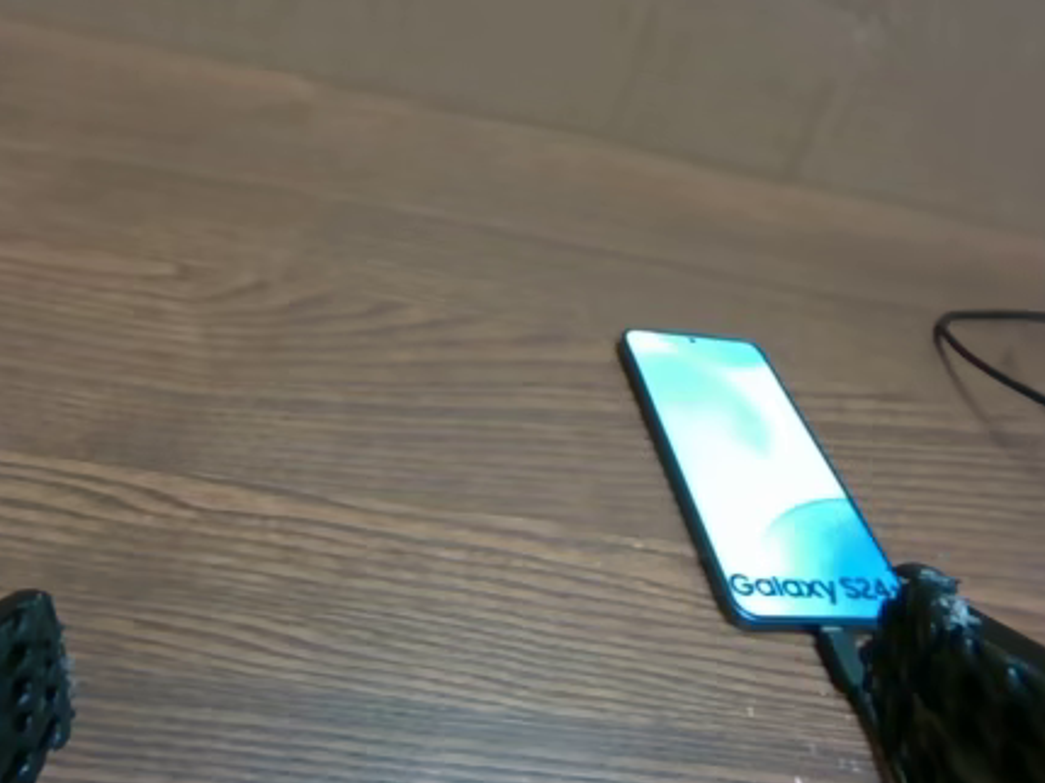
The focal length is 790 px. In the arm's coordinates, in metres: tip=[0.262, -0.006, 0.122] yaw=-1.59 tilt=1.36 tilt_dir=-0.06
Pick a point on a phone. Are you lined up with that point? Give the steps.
Phone: pixel (793, 558)
Going straight down, the gripper lands: below the picture
Offset right in the picture ≈ 0.161 m
Offset up in the picture ≈ 0.129 m
Picture right, in the arm's axes = (cos(yaw), sin(yaw)) = (cos(-1.59), sin(-1.59)) = (-0.019, -1.000)
Picture up, in the arm's axes = (-sin(yaw), cos(yaw)) = (1.000, -0.019)
Move = offset right × picture right + offset up × picture up = 0.161 × (-0.019, -1.000) + 0.129 × (1.000, -0.019) = (0.126, -0.163) m
Target = tip + move = (0.262, -0.006) + (0.126, -0.163) = (0.388, -0.169) m
Distance to move = √(0.126² + (-0.163)²) = 0.206 m
Lined up (within 0.02 m)? 0.206 ≥ 0.02, so no
